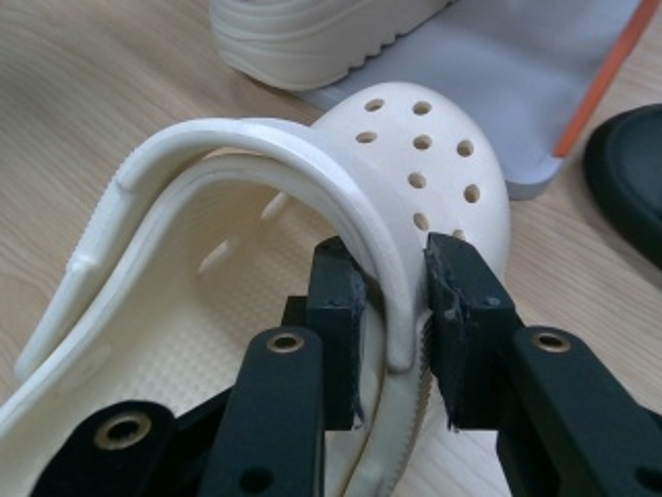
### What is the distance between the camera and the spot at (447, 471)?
0.170 m, roughly.

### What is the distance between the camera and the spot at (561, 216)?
0.227 m, roughly.

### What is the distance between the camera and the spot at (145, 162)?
0.108 m, roughly.

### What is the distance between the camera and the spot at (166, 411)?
0.062 m, roughly.

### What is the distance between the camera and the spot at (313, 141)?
0.096 m, roughly.

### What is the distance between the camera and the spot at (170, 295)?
0.172 m, roughly.

